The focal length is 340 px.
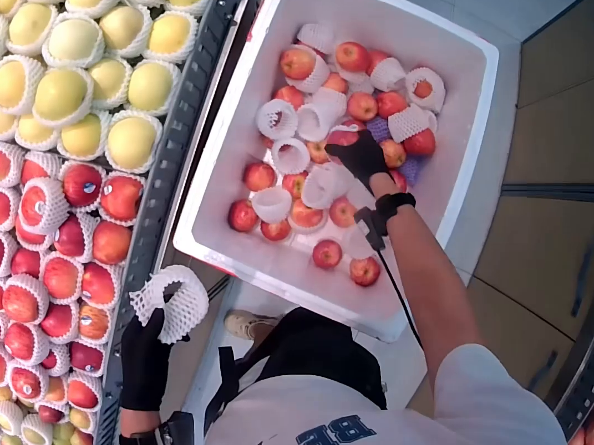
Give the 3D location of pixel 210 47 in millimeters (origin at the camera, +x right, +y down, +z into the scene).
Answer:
(-141, -322, 553)

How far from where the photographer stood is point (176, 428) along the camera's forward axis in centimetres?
37.0

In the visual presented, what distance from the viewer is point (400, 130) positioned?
0.719 meters

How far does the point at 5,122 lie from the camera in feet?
1.297

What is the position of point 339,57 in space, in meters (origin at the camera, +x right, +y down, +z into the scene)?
(0.111, -0.368, 0.709)

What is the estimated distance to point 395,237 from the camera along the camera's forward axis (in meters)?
0.492

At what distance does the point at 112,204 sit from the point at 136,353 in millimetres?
248

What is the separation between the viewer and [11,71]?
0.343 metres

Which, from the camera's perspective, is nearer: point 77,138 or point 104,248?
point 77,138

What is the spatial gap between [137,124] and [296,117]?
14.09 inches

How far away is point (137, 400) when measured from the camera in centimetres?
35.0

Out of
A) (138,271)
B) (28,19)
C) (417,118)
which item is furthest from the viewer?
(417,118)

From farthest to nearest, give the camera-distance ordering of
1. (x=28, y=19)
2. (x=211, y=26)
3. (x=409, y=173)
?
(x=409, y=173) → (x=211, y=26) → (x=28, y=19)

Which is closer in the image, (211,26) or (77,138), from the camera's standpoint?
(77,138)

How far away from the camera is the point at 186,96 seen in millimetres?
534

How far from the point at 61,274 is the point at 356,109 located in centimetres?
69.0

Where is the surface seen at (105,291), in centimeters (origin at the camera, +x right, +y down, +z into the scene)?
(-32.8, 11.9, 51.7)

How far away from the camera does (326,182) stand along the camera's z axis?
2.596 ft

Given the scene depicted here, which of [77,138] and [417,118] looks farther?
[417,118]

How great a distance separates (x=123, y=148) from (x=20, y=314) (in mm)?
336

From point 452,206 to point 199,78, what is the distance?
19.67 inches

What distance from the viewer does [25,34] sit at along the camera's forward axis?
343 mm

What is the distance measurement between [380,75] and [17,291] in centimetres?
85.2
